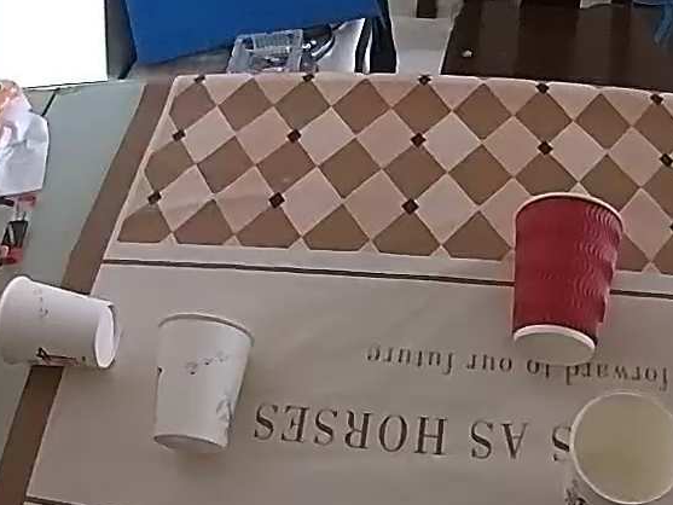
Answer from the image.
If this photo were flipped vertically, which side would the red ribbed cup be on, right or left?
Right.
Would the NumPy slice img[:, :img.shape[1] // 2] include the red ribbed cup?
No.
